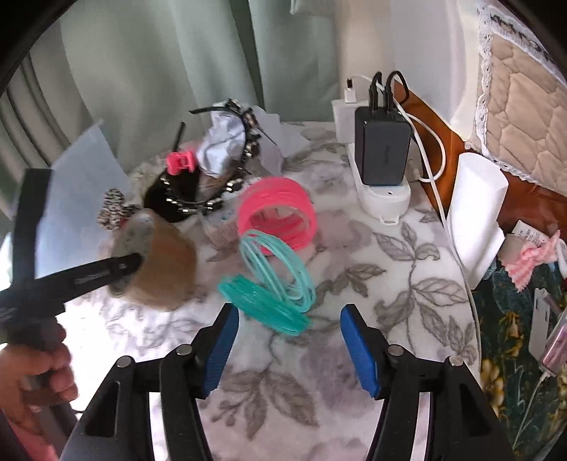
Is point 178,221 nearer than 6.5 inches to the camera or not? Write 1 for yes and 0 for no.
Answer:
0
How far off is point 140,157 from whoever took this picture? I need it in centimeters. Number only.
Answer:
37.7
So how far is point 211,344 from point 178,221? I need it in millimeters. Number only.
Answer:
211
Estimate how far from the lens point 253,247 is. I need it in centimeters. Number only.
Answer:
16.1
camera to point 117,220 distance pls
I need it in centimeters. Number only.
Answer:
23.7
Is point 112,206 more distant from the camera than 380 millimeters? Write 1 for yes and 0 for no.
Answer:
0
